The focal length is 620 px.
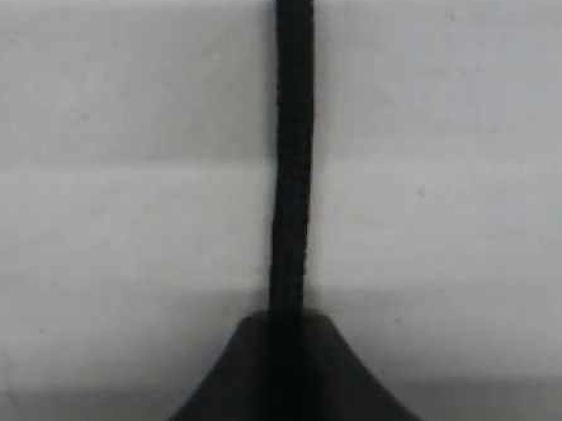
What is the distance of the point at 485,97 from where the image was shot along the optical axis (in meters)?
0.11

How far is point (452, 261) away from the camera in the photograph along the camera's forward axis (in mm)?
115

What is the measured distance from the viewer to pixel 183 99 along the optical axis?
10.8cm

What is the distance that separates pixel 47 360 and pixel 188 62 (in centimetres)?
6.1

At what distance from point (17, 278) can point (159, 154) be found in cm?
3.5

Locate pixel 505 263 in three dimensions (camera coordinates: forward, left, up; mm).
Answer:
(116, -41, -10)

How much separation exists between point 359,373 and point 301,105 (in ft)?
0.15

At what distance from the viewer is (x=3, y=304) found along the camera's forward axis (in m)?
0.11

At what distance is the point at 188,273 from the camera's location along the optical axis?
0.375 feet

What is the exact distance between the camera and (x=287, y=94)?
0.11 metres

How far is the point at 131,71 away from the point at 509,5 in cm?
6.4

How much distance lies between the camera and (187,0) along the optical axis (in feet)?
0.34

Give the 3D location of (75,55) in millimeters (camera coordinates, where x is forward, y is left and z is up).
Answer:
(106, 35, 26)

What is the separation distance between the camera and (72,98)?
10.7 cm
